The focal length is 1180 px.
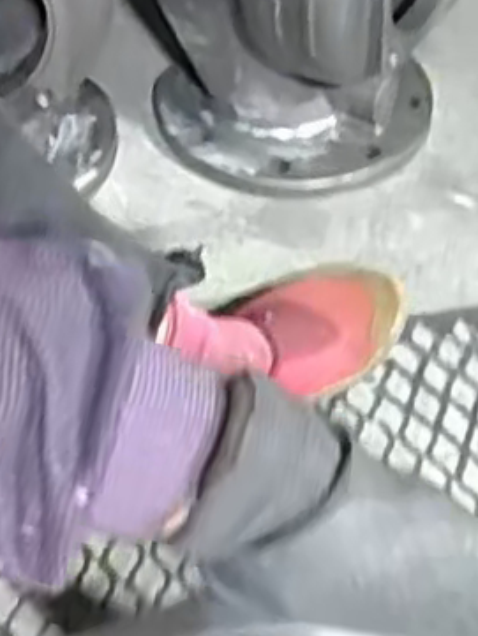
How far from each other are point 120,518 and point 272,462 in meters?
0.049

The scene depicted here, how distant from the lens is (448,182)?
0.873 metres

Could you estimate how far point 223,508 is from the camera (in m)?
0.336

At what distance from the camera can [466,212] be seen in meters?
0.871

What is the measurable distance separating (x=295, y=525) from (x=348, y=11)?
470 mm

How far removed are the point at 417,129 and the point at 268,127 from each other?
0.408ft

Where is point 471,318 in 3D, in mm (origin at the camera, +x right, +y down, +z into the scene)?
(154, -1, 791)

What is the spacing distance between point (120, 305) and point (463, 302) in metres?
0.525

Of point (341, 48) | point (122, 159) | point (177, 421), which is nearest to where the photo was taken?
point (177, 421)

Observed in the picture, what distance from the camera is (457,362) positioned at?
0.769 m

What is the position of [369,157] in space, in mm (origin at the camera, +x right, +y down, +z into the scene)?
(98, -121, 885)

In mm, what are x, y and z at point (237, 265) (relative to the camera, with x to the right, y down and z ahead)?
(-1, -39, 852)

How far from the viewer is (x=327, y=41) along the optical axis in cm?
78.1

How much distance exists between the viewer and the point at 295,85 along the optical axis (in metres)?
0.885

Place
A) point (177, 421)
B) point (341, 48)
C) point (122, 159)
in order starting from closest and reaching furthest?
point (177, 421), point (341, 48), point (122, 159)

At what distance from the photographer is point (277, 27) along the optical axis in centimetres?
79.3

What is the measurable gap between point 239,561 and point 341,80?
544 mm

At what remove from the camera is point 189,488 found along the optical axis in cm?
33.7

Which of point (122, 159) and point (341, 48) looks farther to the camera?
point (122, 159)

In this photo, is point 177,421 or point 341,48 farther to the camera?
point 341,48

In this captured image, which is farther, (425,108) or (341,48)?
(425,108)

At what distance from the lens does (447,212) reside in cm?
87.1

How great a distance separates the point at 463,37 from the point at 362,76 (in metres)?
0.266
